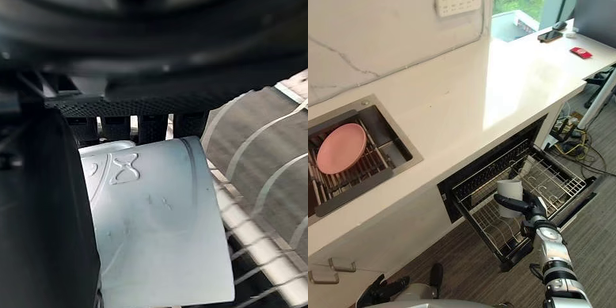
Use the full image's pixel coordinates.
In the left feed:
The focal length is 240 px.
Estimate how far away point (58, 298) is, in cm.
6.0
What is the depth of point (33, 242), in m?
0.05
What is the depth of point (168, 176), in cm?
9.8
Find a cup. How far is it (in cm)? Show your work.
Location: (155, 227)
Edges: (146, 144), (170, 306)
Size in the image = sqrt((170 - 146)**2 + (306 - 144)**2) = 164 px
Physical size ~ 6.5 cm
Depth = focal length * physical size / size in the image = 240 * 6.5 / 164 = 9.5 cm
